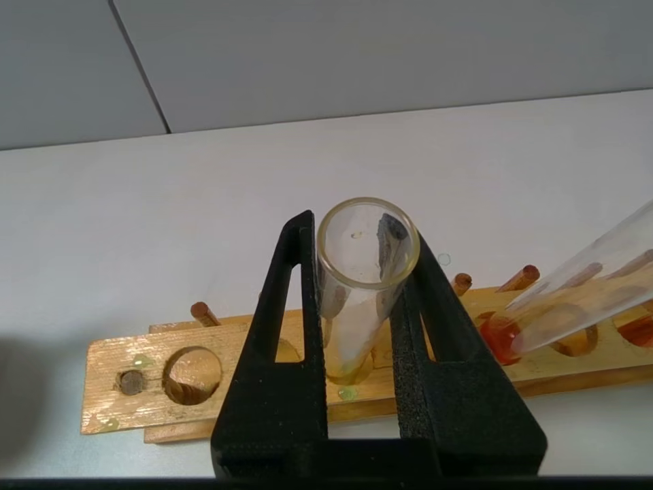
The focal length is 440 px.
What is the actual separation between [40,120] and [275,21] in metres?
0.188

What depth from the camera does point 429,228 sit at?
30.0 centimetres

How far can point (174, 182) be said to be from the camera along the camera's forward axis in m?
0.318

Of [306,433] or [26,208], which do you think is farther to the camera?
[26,208]

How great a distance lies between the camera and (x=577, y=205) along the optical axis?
1.012 feet

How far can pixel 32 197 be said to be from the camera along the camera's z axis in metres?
0.312

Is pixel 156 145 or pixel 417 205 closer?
pixel 417 205

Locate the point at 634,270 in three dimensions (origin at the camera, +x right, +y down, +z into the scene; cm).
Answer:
(7.2, 0.6, 10.4)

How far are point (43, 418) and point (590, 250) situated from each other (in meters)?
0.279

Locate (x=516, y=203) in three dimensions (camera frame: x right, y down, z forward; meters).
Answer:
(0.132, -0.029, 0.310)

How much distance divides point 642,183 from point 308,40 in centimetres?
25.6

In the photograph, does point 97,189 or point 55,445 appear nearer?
point 55,445

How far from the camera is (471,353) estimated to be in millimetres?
83

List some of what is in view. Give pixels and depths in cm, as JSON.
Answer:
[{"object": "wooden rack", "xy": [154, 353], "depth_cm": 17.2}]

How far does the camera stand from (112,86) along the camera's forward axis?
0.291m

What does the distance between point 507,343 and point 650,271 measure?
72mm

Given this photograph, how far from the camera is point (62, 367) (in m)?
0.255

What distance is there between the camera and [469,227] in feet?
0.984
